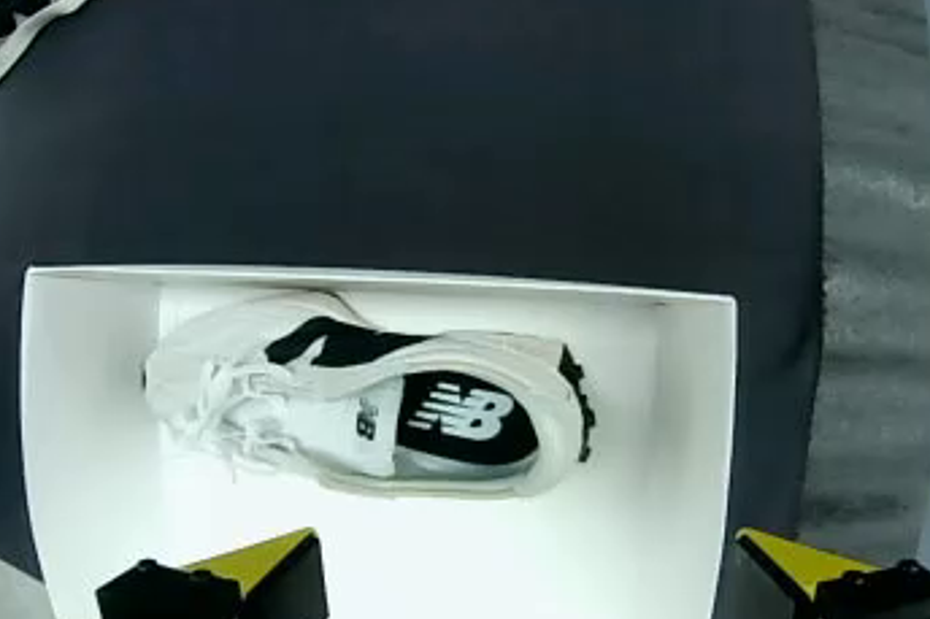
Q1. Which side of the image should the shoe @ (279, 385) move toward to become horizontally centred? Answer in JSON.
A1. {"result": "right"}

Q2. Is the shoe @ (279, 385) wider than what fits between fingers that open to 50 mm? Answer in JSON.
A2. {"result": true}

